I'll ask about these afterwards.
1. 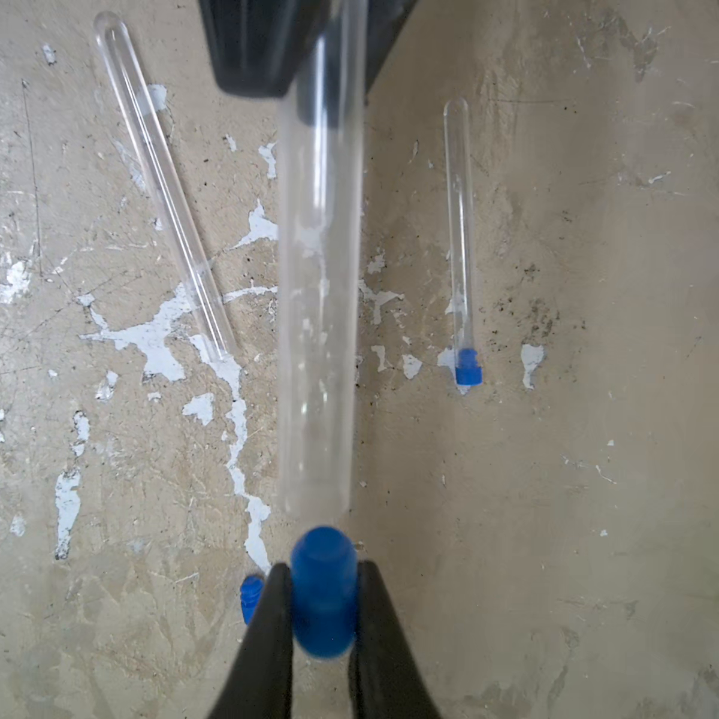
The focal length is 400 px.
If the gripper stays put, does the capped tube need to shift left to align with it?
yep

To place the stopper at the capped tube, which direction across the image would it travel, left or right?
right

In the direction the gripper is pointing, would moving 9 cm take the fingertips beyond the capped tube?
nope

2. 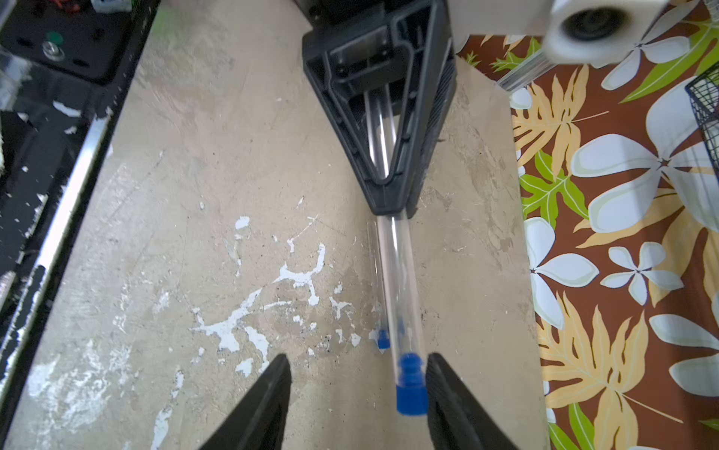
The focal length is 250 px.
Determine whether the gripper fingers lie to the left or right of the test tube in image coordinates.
left

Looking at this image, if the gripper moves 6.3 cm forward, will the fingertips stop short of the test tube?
nope

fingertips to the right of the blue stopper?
nope

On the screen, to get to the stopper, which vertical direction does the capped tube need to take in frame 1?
down

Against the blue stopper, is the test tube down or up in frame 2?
up

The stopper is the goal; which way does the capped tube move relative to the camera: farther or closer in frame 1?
closer

